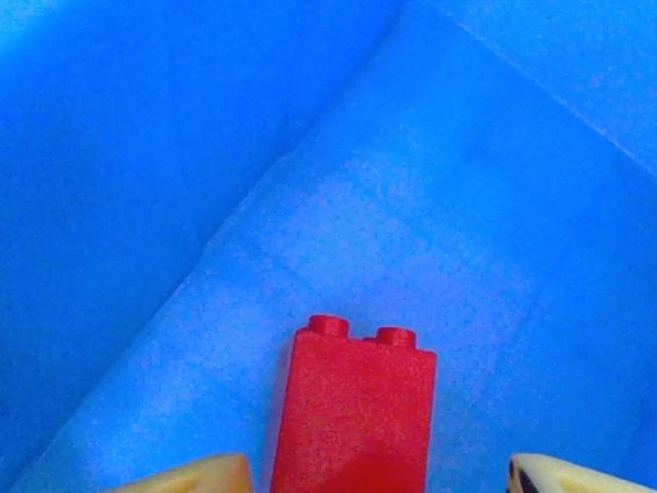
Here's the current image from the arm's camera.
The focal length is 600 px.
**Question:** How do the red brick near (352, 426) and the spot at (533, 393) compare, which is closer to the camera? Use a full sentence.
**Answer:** Depth-wise, of the red brick near (352, 426) and the spot at (533, 393), the nearer is the red brick near (352, 426).

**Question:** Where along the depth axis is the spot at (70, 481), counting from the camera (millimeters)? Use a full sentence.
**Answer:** In this image, the depth of the spot at (70, 481) is roughly 137 mm.

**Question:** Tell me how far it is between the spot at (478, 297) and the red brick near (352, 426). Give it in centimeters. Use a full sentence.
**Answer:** The Euclidean distance from the spot at (478, 297) to the red brick near (352, 426) measures 6.3 cm.

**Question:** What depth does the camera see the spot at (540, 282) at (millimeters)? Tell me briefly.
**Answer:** The spot at (540, 282) sits 171 mm from the camera.

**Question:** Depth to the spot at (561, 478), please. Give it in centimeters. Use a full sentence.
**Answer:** The camera is separated from the spot at (561, 478) by 7.7 cm.

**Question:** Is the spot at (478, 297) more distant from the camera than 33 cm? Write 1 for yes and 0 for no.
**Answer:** 0

